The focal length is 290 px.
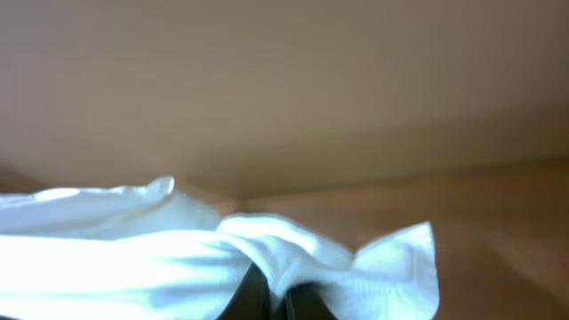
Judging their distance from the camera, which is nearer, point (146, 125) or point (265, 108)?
point (265, 108)

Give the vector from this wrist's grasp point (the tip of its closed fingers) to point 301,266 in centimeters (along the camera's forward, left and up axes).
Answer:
(-1.7, -0.6, 0.6)

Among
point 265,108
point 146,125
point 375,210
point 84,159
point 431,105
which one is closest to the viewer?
point 431,105

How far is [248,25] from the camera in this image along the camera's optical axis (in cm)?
35.8

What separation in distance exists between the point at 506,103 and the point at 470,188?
0.206m

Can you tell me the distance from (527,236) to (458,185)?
0.442ft

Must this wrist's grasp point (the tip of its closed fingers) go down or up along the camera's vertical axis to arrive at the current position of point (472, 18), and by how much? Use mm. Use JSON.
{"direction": "up", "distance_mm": 193}

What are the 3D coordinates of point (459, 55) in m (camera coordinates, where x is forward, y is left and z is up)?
(0.350, -0.218, 0.127)

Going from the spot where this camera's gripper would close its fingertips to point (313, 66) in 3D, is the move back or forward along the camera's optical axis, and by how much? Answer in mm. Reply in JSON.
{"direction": "forward", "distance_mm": 298}

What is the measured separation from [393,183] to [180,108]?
1.501 feet

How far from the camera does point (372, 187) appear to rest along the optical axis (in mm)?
645

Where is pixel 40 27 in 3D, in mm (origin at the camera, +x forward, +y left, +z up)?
(406, 343, 188)

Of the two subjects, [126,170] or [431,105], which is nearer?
[431,105]

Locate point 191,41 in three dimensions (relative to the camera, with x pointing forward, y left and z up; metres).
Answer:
(0.389, 0.122, 0.160)

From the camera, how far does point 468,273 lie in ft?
1.527

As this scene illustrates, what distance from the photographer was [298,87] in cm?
42.6

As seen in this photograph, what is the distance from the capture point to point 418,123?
0.449m

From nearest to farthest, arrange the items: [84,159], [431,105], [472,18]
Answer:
[472,18] < [431,105] < [84,159]

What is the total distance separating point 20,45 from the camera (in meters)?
0.440

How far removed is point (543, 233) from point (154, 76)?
2.170 ft

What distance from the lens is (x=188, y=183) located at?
692 millimetres

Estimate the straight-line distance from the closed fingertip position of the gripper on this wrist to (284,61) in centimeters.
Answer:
34.3

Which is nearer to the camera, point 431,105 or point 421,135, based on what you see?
point 431,105

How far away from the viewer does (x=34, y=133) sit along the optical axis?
62.5cm

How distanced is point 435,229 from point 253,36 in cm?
46.2

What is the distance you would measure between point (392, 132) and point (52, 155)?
30.10 inches

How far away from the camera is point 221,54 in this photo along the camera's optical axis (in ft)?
1.309
